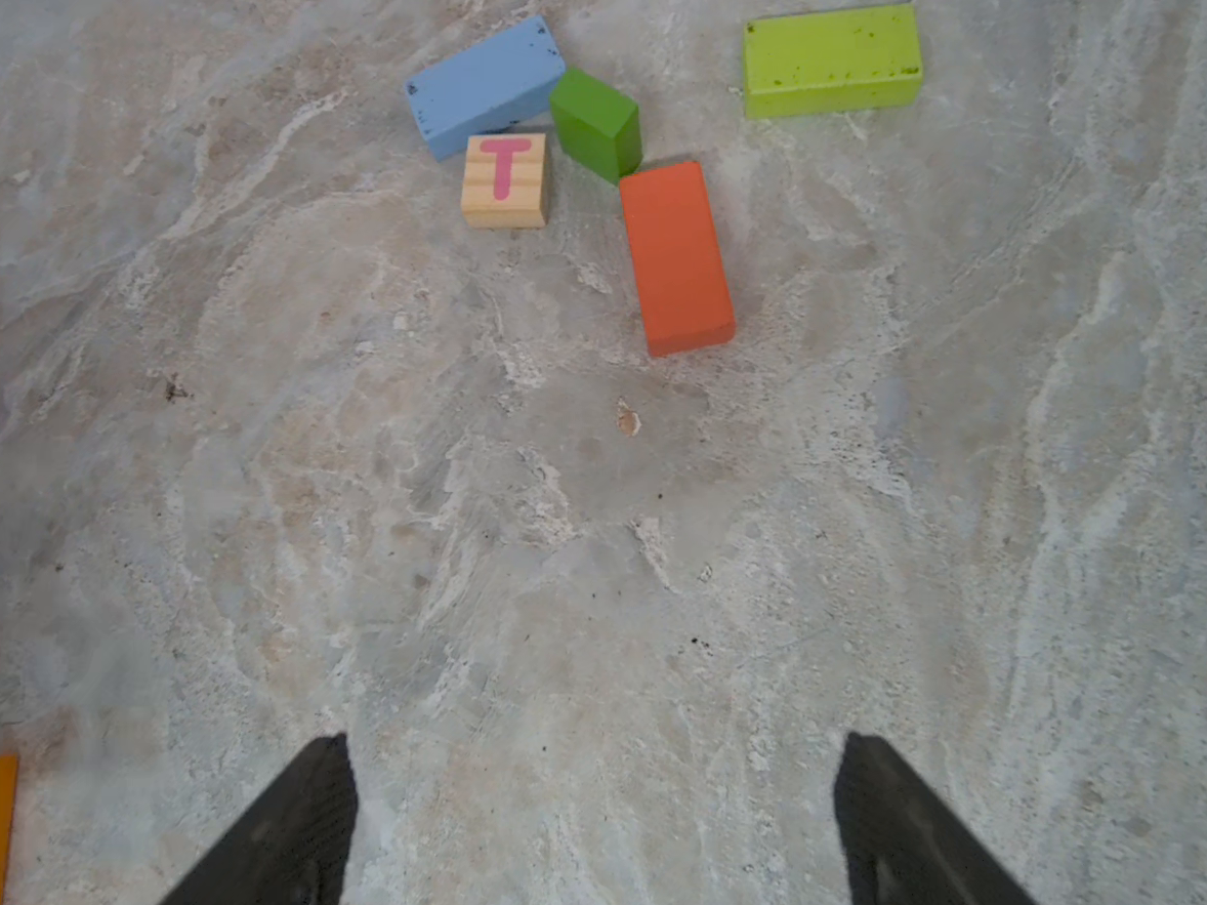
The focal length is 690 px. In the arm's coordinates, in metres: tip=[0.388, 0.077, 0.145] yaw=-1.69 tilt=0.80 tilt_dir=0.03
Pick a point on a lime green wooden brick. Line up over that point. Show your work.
Lime green wooden brick: pixel (832, 56)
Going straight down, the gripper lands at: (648, 696)
Offset right in the picture ≈ 0.075 m
Offset up in the picture ≈ 0.202 m
Picture right, in the arm's axes = (cos(yaw), sin(yaw)) = (cos(-1.69), sin(-1.69)) = (-0.119, -0.993)
Picture up, in the arm's axes = (-sin(yaw), cos(yaw)) = (0.993, -0.119)
Move = offset right × picture right + offset up × picture up = 0.075 × (-0.119, -0.993) + 0.202 × (0.993, -0.119) = (0.192, -0.099) m
Goal = tip + move = (0.388, 0.077) + (0.192, -0.099) = (0.580, -0.022) m
Length of the move = √(0.192² + (-0.099)²) = 0.216 m
Lined up to begin with (within 0.02 m)? 0.216 ≥ 0.02, so no
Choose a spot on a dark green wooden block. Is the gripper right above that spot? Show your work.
Dark green wooden block: pixel (596, 126)
Going straight down, the gripper lands at: (648, 696)
Offset right in the picture ≈ -0.010 m
Offset up in the picture ≈ 0.174 m
Picture right, in the arm's axes = (cos(yaw), sin(yaw)) = (cos(-1.69), sin(-1.69)) = (-0.119, -0.993)
Picture up, in the arm's axes = (-sin(yaw), cos(yaw)) = (0.993, -0.119)
Move = offset right × picture right + offset up × picture up = -0.010 × (-0.119, -0.993) + 0.174 × (0.993, -0.119) = (0.174, -0.011) m
Goal = tip + move = (0.388, 0.077) + (0.174, -0.011) = (0.562, 0.066) m
Length of the move = √(0.174² + (-0.011)²) = 0.174 m
Lined up (within 0.02 m)? 0.174 ≥ 0.02, so no
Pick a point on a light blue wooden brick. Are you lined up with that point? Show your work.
Light blue wooden brick: pixel (483, 88)
Going straight down, the gripper lands at: (648, 696)
Offset right in the picture ≈ -0.056 m
Offset up in the picture ≈ 0.206 m
Picture right, in the arm's axes = (cos(yaw), sin(yaw)) = (cos(-1.69), sin(-1.69)) = (-0.119, -0.993)
Picture up, in the arm's axes = (-sin(yaw), cos(yaw)) = (0.993, -0.119)
Move = offset right × picture right + offset up × picture up = -0.056 × (-0.119, -0.993) + 0.206 × (0.993, -0.119) = (0.211, 0.031) m
Goal = tip + move = (0.388, 0.077) + (0.211, 0.031) = (0.599, 0.108) m
Length of the move = √(0.211² + 0.031²) = 0.213 m
Lined up (within 0.02 m)? 0.213 ≥ 0.02, so no
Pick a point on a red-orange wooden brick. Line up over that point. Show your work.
Red-orange wooden brick: pixel (676, 260)
Going straight down, the gripper lands at: (648, 696)
Offset right in the picture ≈ 0.015 m
Offset up in the picture ≈ 0.132 m
Picture right, in the arm's axes = (cos(yaw), sin(yaw)) = (cos(-1.69), sin(-1.69)) = (-0.119, -0.993)
Picture up, in the arm's axes = (-sin(yaw), cos(yaw)) = (0.993, -0.119)
Move = offset right × picture right + offset up × picture up = 0.015 × (-0.119, -0.993) + 0.132 × (0.993, -0.119) = (0.129, -0.031) m
Goal = tip + move = (0.388, 0.077) + (0.129, -0.031) = (0.517, 0.046) m
Length of the move = √(0.129² + (-0.031)²) = 0.133 m
Lined up to begin with (within 0.02 m)? 0.133 ≥ 0.02, so no
